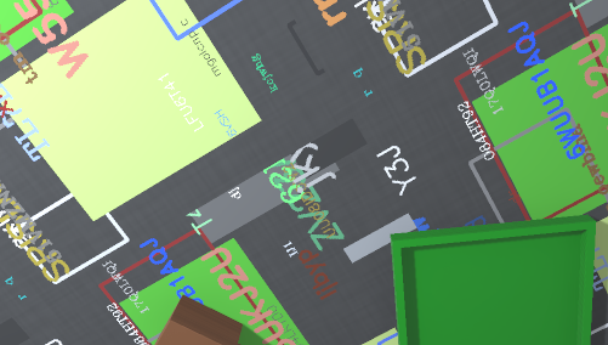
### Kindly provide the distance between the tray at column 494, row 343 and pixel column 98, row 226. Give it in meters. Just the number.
0.278

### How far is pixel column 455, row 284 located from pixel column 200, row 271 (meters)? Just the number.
0.171

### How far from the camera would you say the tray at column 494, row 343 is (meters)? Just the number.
0.367

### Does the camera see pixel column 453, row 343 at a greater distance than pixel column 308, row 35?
Yes.

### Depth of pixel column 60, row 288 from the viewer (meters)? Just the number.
0.371

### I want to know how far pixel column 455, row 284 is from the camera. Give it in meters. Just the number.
0.356

